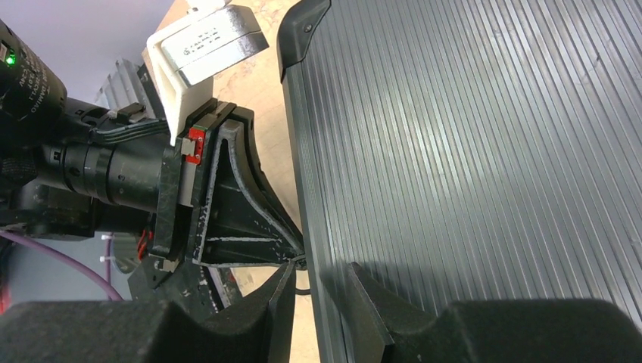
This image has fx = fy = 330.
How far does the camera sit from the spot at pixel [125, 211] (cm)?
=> That's 37.4 centimeters.
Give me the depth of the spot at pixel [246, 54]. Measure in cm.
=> It's roughly 14.8 centimeters from the lens.
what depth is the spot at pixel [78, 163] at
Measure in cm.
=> 18.2 centimeters, roughly.
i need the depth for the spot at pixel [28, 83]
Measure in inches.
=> It's roughly 5.8 inches from the lens.
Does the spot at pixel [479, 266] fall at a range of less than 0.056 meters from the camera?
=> no
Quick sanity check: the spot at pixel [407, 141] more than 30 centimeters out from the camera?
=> no
